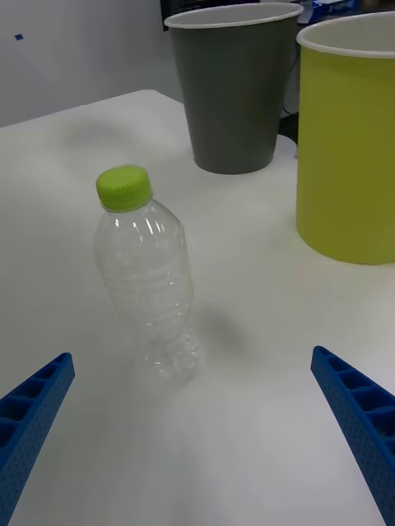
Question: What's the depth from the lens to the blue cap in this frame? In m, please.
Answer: I don't see the blue cap anywhere in the frame.

